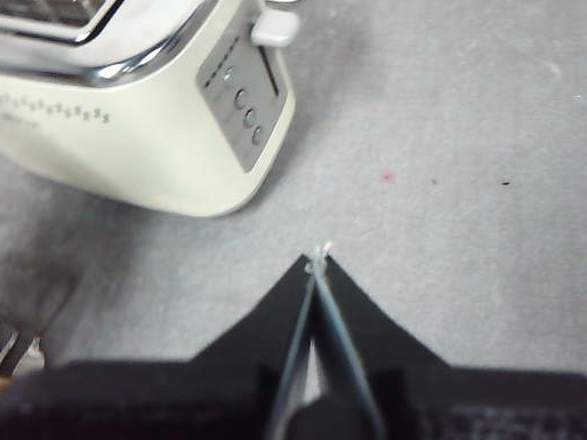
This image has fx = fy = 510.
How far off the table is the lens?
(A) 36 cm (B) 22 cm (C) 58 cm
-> A
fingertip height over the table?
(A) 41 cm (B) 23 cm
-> B
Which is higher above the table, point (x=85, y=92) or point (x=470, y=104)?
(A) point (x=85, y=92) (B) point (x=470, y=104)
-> A
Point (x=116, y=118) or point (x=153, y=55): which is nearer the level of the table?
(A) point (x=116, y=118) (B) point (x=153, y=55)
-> A
